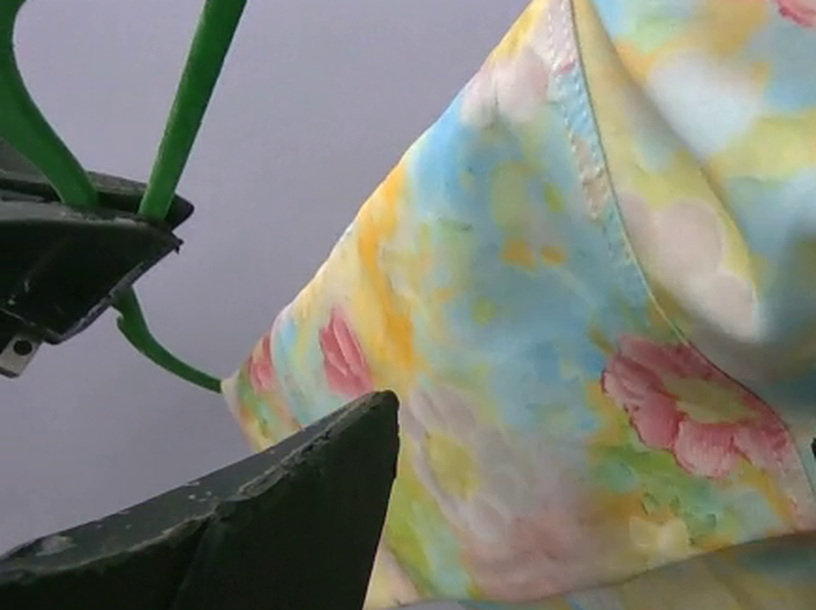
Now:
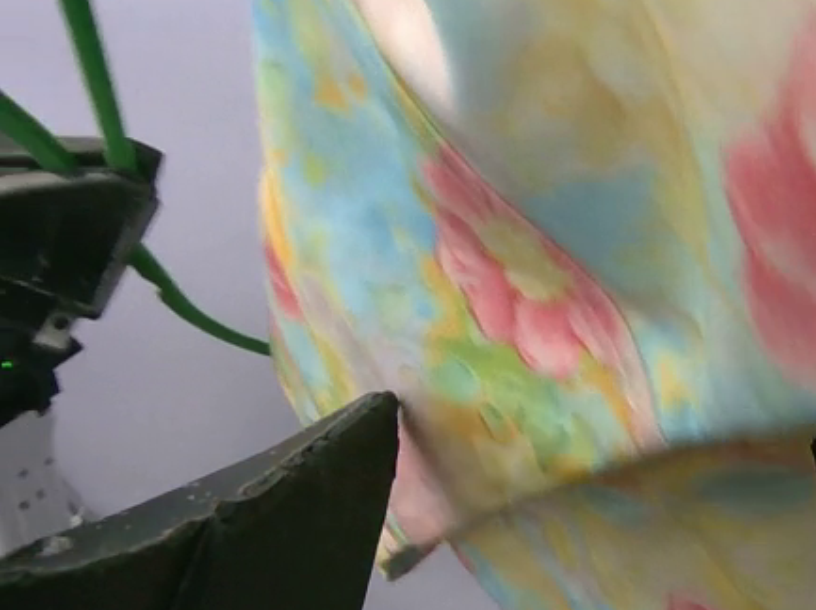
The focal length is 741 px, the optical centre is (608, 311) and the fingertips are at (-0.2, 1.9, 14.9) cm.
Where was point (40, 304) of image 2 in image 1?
[8, 326]
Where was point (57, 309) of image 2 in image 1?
[21, 333]
